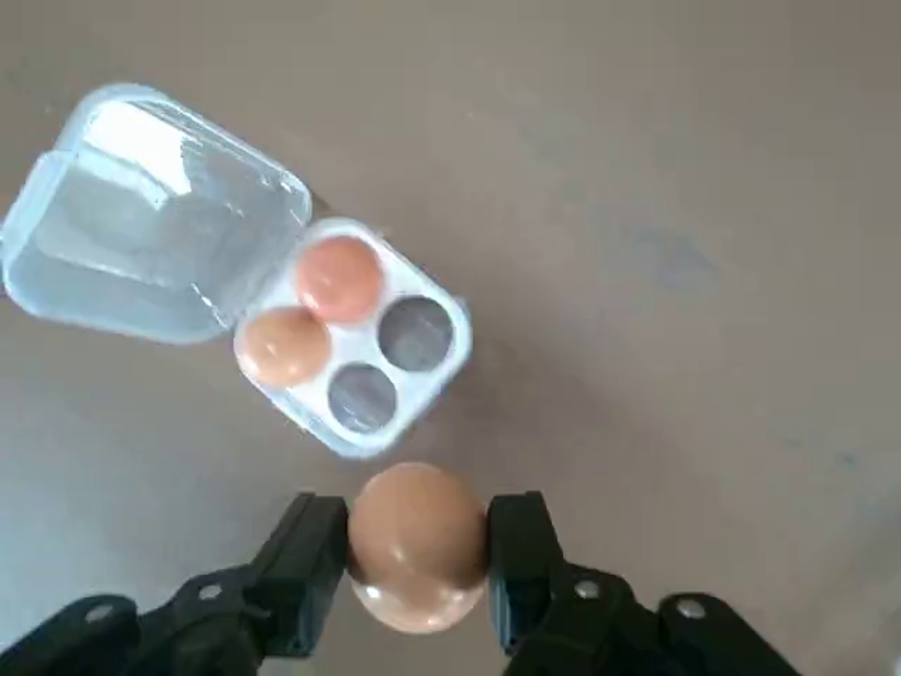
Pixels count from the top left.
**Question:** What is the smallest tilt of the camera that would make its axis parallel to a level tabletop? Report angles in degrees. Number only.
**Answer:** 79

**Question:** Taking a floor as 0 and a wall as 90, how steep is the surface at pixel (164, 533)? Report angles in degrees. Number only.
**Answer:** 0

